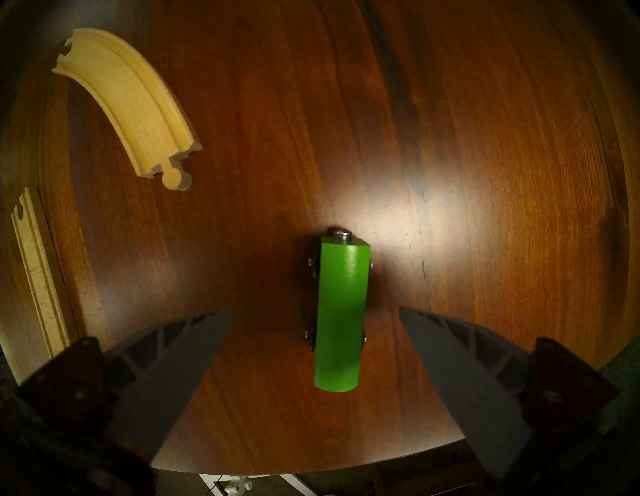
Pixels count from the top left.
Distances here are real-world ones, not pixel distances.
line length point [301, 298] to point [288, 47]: 0.15 m.
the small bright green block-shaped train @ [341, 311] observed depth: 0.11 m.
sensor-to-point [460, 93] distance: 0.12 m.
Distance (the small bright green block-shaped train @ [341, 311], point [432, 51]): 0.15 m.
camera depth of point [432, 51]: 0.12 m.
